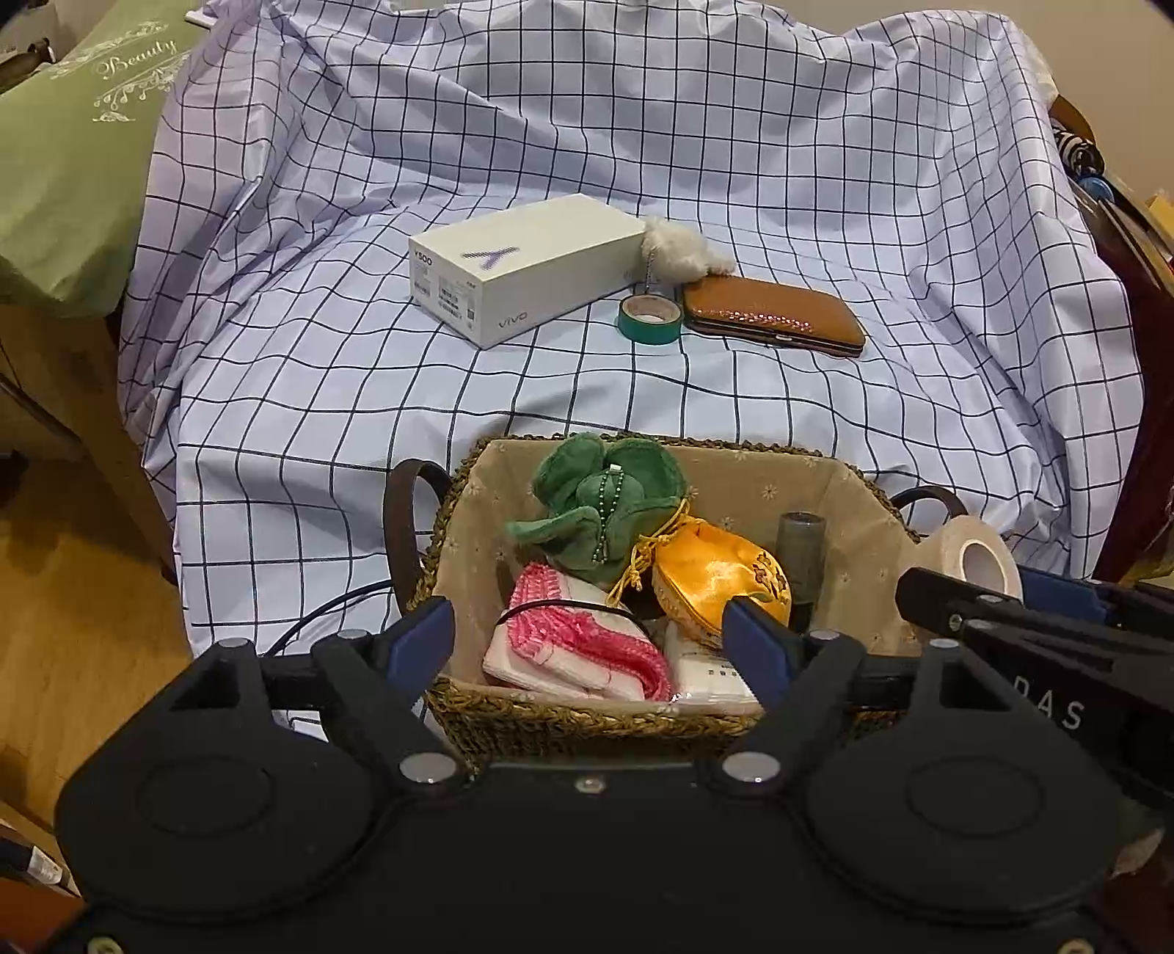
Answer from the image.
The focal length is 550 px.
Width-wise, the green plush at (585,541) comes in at 6.6 cm.
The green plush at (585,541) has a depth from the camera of 25.7 cm.
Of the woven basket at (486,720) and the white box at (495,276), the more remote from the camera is the white box.
